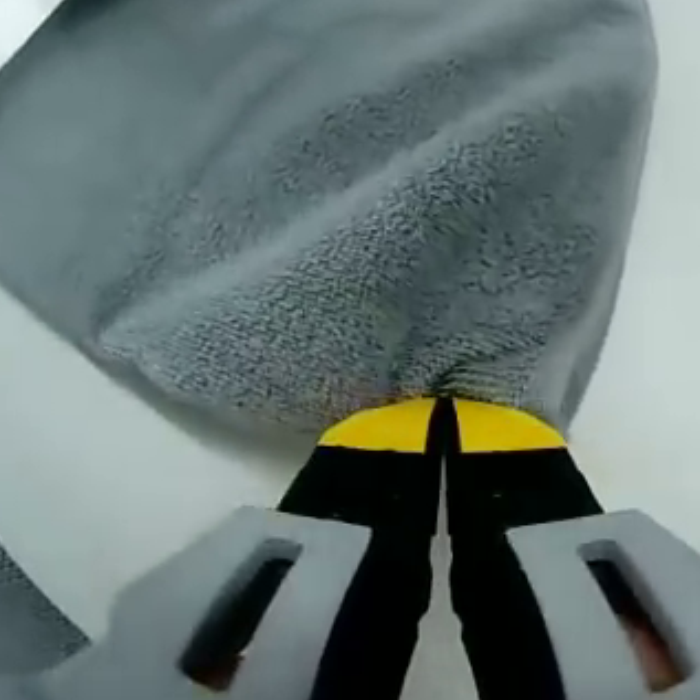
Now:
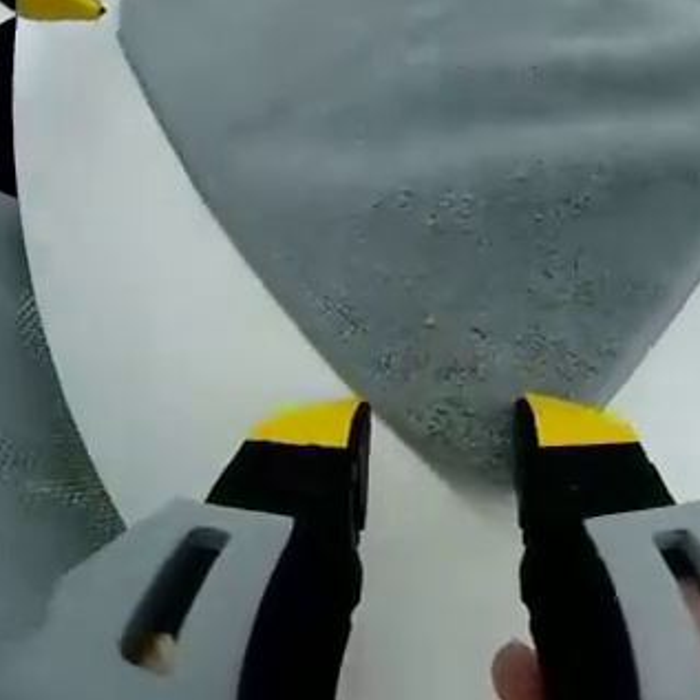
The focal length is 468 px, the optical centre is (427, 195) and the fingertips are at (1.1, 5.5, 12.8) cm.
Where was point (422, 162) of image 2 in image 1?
[319, 219]
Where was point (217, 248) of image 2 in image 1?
[129, 410]
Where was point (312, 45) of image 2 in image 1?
[145, 146]
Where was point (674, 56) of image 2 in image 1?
[524, 16]
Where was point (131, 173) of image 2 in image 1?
[15, 368]
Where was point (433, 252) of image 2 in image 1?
[369, 293]
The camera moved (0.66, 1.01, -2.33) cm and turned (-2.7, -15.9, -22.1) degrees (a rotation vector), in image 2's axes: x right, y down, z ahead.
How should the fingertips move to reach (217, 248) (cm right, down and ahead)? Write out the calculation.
Match in image 1: (129, 410)
Lens distortion: too large to triangulate
Depth by eye ≈ 16.0 cm
Right of the camera ≈ -7.8 cm
Down from the camera ≈ 2.0 cm
From the fingertips = (right, down, depth) − fingertips = (-7.8, 2.0, 16.0) − (1.1, 5.5, 12.8) = (-8.9, -3.5, 3.2) cm
Is that point where the fingertips would close? no
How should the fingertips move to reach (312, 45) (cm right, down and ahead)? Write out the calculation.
Match in image 1: (145, 146)
Lens distortion: too large to triangulate
Depth by eye ≈ 21.5 cm
Right of the camera ≈ -5.6 cm
Down from the camera ≈ -7.3 cm
From the fingertips = (right, down, depth) − fingertips = (-5.6, -7.3, 21.5) − (1.1, 5.5, 12.8) = (-6.7, -12.8, 8.7) cm
Is that point where the fingertips would close? no
